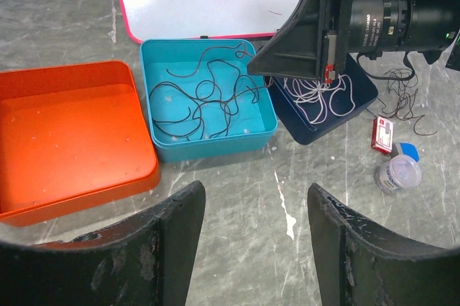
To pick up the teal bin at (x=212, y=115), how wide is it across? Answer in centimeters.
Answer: 19.2 centimeters
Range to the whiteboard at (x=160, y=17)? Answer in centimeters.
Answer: 45.0 centimeters
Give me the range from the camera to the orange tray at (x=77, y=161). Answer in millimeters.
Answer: 379 millimeters
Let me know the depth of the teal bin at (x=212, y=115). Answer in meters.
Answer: 0.466 meters
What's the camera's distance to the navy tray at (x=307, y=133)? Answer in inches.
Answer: 18.3 inches
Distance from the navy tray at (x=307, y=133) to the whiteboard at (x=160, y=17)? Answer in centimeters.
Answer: 30.5 centimeters
